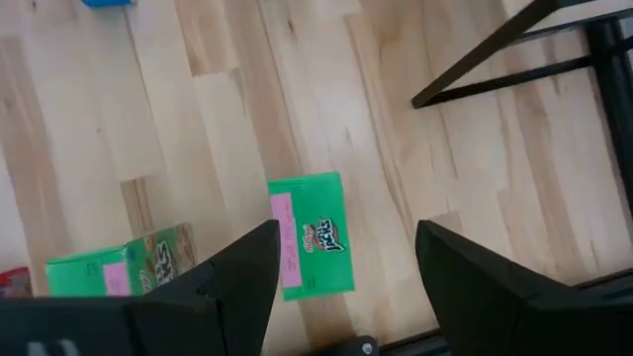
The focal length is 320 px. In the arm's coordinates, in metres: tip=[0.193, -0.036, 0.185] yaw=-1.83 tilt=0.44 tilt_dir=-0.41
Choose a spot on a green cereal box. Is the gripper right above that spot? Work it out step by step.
Green cereal box: at (120, 271)
Going straight down, the gripper lands at: (329, 221)
Error right in the image ≈ -0.118 m
Error up in the image ≈ -0.028 m
Image right, in the arm's axes = (cos(yaw), sin(yaw)) = (cos(-1.83), sin(-1.83)) = (-0.256, -0.967)
Image up, in the arm's axes = (-sin(yaw), cos(yaw)) = (0.967, -0.256)
Move = error right × image right + error up × image up = -0.118 × (-0.256, -0.967) + (-0.028) × (0.967, -0.256) = (0.003, 0.121) m
Target = tip + move = (0.193, -0.036) + (0.003, 0.121) = (0.196, 0.085) m
Length of the move = √(0.003² + 0.121²) = 0.121 m
Lined up (within 0.02 m)? 0.121 ≥ 0.02, so no
